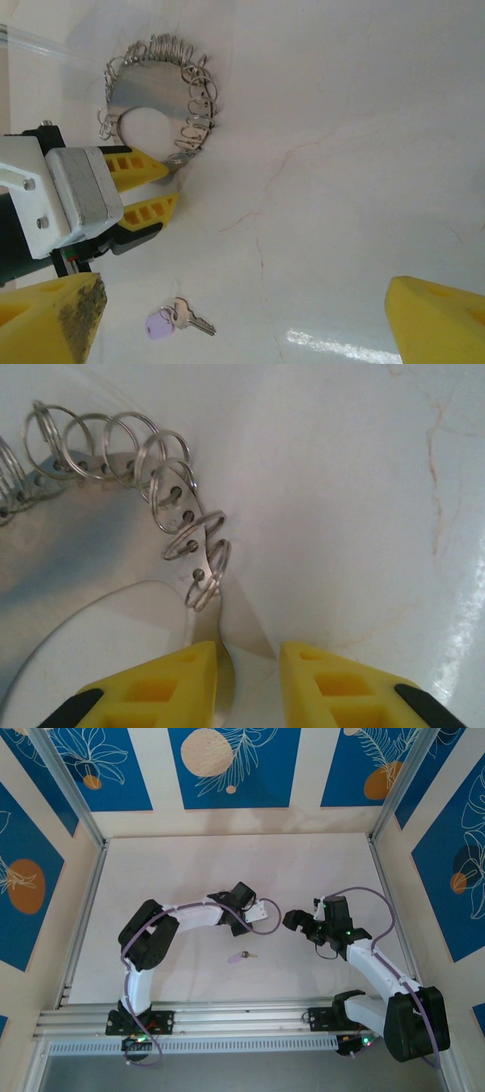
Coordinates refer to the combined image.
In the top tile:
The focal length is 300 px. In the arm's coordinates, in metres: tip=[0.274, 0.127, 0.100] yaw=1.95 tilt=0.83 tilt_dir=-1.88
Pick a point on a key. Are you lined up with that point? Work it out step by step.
Key: pixel (176, 322)
Going straight down, the gripper lands at: (351, 246)
Error right in the image: about -0.154 m
Error up in the image: about -0.087 m
Image right, in the arm's axes = (cos(yaw), sin(yaw)) = (cos(1.95), sin(1.95)) = (-0.370, 0.929)
Image up, in the arm's axes = (-sin(yaw), cos(yaw)) = (-0.929, -0.370)
Move = error right * image right + error up * image up = -0.154 * (-0.370, 0.929) + (-0.087) * (-0.929, -0.370) = (0.138, -0.111) m
New position = tip + move = (0.274, 0.127) + (0.138, -0.111) = (0.412, 0.016) m
Length of the move = sqrt(0.138^2 + (-0.111)^2) = 0.177 m
Lined up (within 0.02 m)? 0.177 >= 0.02, so no
